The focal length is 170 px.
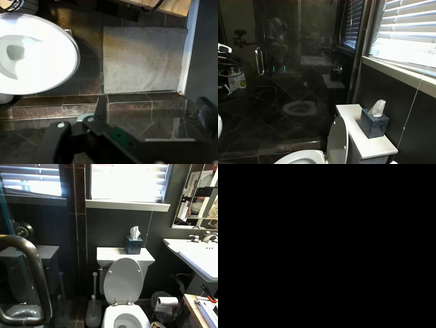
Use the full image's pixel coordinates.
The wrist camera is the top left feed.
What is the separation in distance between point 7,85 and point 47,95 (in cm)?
42.2

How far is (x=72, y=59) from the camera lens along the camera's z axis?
82.8 cm

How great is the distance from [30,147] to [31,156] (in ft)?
0.25

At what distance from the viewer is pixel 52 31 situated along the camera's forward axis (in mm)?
771

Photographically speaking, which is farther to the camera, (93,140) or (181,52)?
(181,52)

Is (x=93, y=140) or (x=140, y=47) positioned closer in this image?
(x=93, y=140)

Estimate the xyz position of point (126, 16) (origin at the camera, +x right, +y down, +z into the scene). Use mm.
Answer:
(114, -429, 1098)

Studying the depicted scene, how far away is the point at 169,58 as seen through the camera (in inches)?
47.90

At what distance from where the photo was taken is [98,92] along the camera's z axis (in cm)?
127.7

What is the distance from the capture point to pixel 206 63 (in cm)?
97.2

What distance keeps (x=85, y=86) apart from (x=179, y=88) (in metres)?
0.73

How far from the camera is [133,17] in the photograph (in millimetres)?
1102

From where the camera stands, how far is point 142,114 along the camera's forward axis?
1.18 metres

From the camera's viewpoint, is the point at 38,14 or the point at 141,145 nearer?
the point at 141,145

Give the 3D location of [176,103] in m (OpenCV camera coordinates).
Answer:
(0.484, 0.156, 1.167)

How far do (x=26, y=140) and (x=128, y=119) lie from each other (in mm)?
771

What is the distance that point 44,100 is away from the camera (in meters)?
1.18
